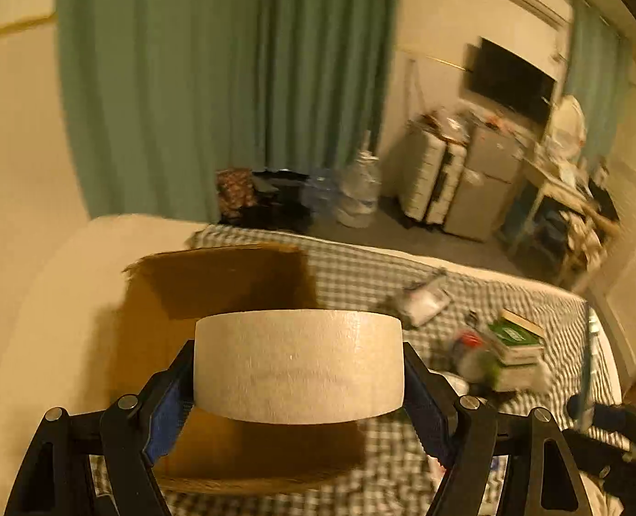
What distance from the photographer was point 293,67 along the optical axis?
5.313 feet

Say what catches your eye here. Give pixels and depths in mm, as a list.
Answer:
- open cardboard box (217,296): 382 mm

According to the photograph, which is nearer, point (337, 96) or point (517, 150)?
point (517, 150)

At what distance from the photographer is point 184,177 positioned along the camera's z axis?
1025 millimetres

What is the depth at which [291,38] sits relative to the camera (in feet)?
4.868

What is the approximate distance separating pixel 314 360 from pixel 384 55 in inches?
78.64

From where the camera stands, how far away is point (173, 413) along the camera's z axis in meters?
0.072

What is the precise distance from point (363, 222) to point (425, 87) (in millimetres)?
1048

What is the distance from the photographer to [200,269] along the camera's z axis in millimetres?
340

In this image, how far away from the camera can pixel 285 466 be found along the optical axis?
0.860 ft

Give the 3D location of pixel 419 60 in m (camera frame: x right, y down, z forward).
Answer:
(0.692, -1.305, 1.442)

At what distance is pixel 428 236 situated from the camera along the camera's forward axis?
69.96 inches

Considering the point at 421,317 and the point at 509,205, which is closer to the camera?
the point at 421,317

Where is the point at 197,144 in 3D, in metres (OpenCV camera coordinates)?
(-0.515, -0.501, 1.080)

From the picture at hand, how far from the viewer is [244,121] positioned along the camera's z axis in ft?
5.577

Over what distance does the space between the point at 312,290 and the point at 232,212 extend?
53.24 inches

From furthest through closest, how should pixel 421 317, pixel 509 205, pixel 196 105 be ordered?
pixel 509 205 → pixel 196 105 → pixel 421 317

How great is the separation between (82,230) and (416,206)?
5.639 feet
